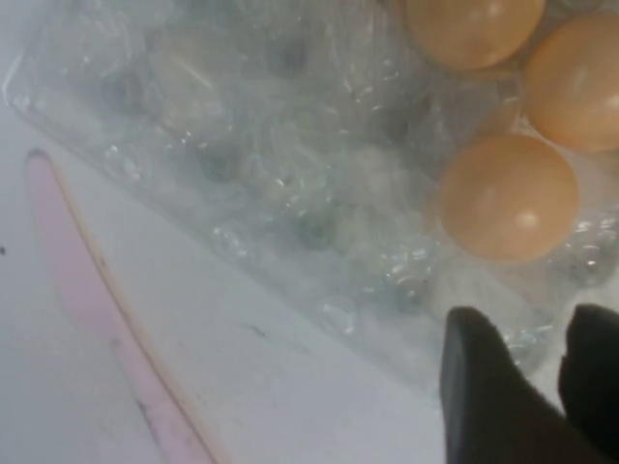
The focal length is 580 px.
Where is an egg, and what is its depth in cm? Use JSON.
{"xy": [508, 190], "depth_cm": 17.9}
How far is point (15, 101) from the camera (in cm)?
25.6
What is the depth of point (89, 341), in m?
0.268
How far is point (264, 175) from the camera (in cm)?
24.3
